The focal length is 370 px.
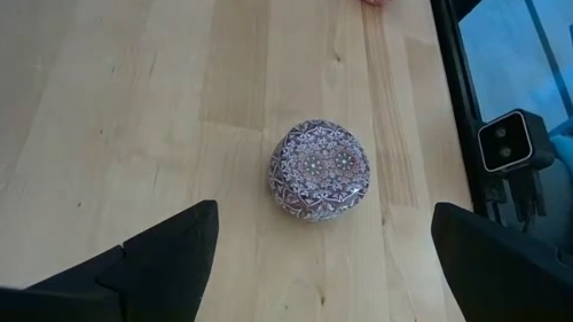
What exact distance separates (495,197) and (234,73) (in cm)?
24.7

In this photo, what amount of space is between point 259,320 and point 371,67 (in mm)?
239

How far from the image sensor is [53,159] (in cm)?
21.8

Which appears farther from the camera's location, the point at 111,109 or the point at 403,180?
the point at 403,180

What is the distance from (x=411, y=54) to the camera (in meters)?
0.370

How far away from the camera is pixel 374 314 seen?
249 mm

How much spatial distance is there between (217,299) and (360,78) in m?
0.220

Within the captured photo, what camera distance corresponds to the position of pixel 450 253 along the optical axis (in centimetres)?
9.6

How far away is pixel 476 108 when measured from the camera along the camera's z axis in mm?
366

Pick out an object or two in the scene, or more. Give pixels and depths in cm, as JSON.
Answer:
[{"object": "speckled mauve puck", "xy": [318, 167], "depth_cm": 23.2}]

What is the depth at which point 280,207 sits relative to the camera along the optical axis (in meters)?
0.256

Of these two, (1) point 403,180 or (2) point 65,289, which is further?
(1) point 403,180

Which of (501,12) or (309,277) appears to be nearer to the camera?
(309,277)

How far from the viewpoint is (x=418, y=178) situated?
1.015 ft

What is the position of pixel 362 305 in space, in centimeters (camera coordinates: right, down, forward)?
(5.1, 9.6, 24.8)

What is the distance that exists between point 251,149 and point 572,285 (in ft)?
0.721

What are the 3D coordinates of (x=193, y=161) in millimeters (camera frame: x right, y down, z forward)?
(-62, 0, 247)

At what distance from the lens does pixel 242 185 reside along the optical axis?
0.253 metres
